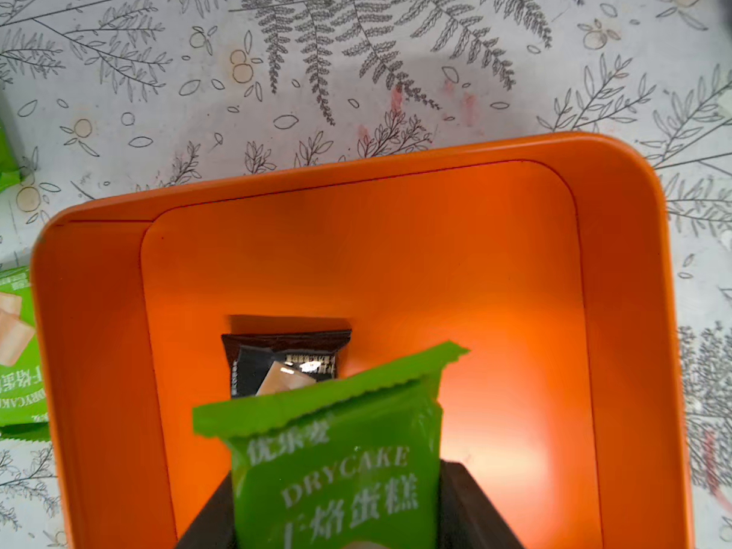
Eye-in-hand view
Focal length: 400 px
Measured from the camera, the box @ (478, 273) is 167 millimetres away.
In this image, the depth of the green cookie packet @ (330, 449) is roughly 73 millimetres.
The spot at pixel (160, 412) sits 184 millimetres from the camera.
The spot at pixel (519, 369) sits deeper in the scene than the spot at pixel (631, 264), by 44 millimetres.
The spot at pixel (661, 99) has a depth from the camera of 159 millimetres.
Looking through the camera, the spot at pixel (21, 431) is about 182 millimetres away.
